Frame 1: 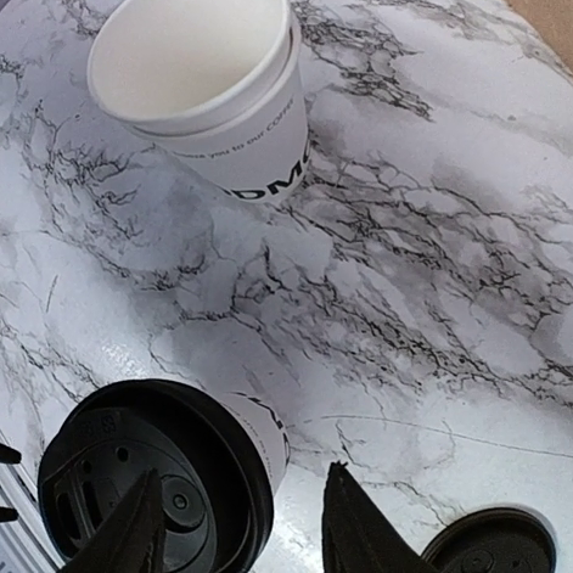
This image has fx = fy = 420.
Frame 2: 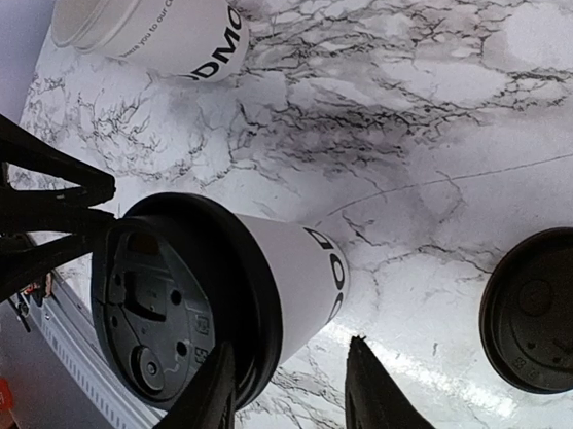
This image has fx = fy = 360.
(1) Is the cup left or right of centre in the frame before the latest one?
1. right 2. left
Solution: 2
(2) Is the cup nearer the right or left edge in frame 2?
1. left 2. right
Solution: 1
